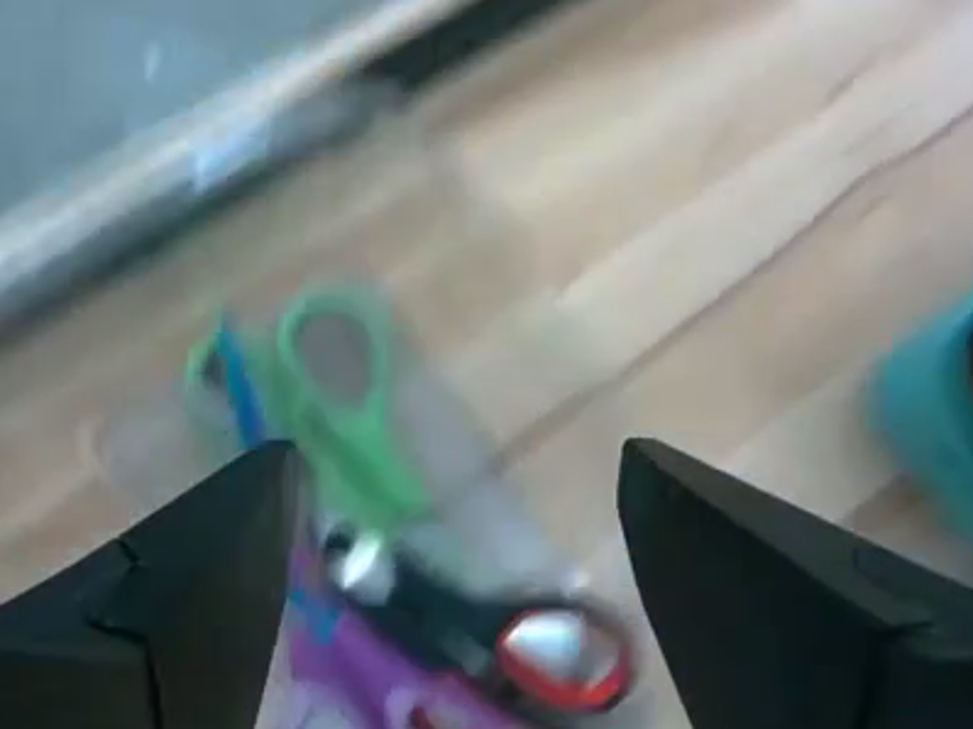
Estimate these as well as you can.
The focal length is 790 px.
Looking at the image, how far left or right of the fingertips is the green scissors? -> left: 3.6 centimetres
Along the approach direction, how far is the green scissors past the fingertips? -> 17.1 centimetres
